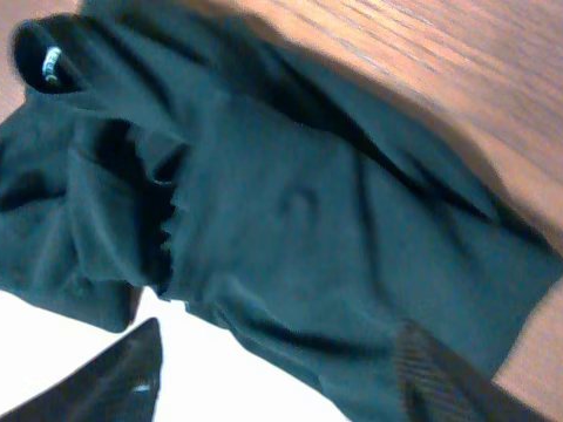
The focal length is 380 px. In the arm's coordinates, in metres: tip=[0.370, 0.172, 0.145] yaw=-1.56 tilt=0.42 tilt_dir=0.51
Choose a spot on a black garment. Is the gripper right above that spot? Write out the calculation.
Black garment: at (324, 232)
Spot straight below the gripper: (328, 256)
Offset right in the picture ≈ -0.002 m
Offset up in the picture ≈ 0.014 m
Picture right, in the arm's axes = (cos(yaw), sin(yaw)) = (cos(-1.56), sin(-1.56)) = (0.011, -1.000)
Picture up, in the arm's axes = (-sin(yaw), cos(yaw)) = (1.000, 0.011)
Move = offset right × picture right + offset up × picture up = -0.002 × (0.011, -1.000) + 0.014 × (1.000, 0.011) = (0.014, 0.002) m
New position = tip + move = (0.370, 0.172) + (0.014, 0.002) = (0.384, 0.174) m
Distance to move = √(0.014² + 0.002²) = 0.014 m
Lined up (within 0.02 m)? 0.014 < 0.02, so yes
